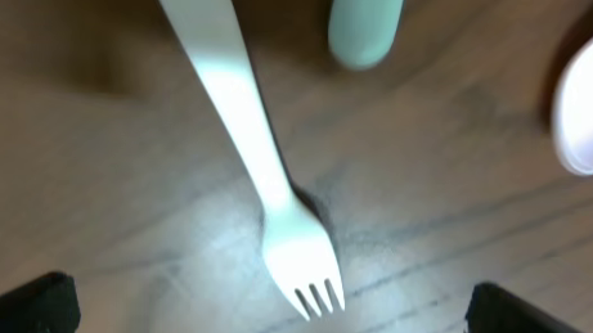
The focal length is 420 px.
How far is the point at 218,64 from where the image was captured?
142mm

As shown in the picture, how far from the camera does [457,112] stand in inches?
6.13

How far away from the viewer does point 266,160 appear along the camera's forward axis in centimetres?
15.4

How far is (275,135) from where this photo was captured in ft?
0.503

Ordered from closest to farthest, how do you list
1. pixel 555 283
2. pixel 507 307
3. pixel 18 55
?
1. pixel 507 307
2. pixel 18 55
3. pixel 555 283

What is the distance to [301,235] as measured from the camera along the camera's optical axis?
0.165 metres

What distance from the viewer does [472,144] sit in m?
0.160

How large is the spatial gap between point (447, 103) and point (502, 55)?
24 mm

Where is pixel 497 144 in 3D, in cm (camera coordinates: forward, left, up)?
(16.1, -7.5, 0.8)

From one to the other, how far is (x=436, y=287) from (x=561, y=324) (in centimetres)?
10.5

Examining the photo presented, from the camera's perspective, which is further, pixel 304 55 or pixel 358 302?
pixel 358 302

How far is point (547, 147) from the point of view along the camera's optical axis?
6.41 inches

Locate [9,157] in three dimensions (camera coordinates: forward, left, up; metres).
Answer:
(0.147, 0.107, 0.003)

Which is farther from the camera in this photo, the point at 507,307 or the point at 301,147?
the point at 301,147

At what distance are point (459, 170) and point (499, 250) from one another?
41 millimetres

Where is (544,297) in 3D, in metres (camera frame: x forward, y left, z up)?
(0.185, -0.105, -0.056)

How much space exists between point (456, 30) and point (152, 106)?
10.9 cm

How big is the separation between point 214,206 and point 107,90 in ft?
0.189

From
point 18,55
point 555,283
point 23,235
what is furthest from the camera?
point 555,283

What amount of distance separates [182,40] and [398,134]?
8.4cm

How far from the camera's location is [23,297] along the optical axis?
8.0cm

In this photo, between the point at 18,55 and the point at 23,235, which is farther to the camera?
the point at 23,235

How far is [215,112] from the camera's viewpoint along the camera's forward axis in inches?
5.85
